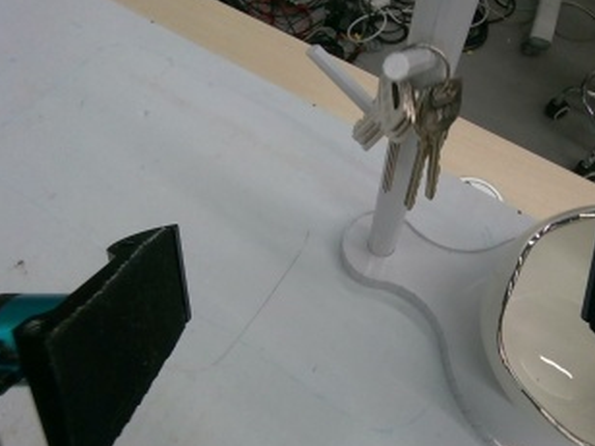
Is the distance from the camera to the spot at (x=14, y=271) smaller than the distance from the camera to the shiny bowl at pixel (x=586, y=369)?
Nope
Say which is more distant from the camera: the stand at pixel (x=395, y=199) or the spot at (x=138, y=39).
The spot at (x=138, y=39)
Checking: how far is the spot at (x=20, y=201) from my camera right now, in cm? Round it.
35 cm
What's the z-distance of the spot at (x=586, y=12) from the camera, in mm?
1427 mm
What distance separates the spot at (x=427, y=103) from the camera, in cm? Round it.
15 cm
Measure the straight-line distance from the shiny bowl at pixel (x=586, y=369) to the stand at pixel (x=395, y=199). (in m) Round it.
0.17 m
